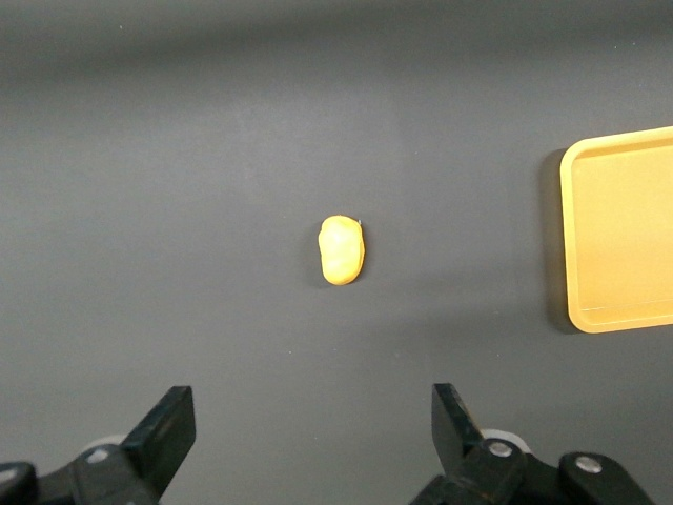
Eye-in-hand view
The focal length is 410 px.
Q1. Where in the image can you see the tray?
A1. <573, 253>

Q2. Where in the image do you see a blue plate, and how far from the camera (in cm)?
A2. This image doesn't seem to have a blue plate in it.

